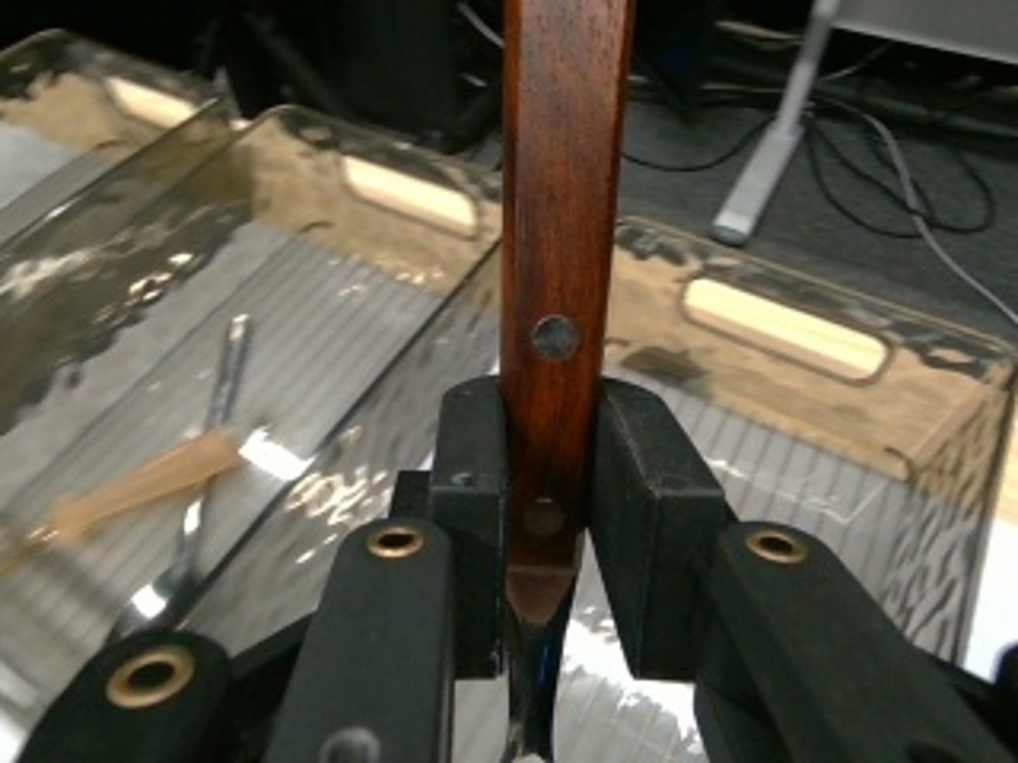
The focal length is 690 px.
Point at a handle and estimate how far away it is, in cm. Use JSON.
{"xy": [202, 456], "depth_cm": 29.4}
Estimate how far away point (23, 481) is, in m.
0.310
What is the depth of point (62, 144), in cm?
44.4
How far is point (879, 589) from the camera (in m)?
0.263
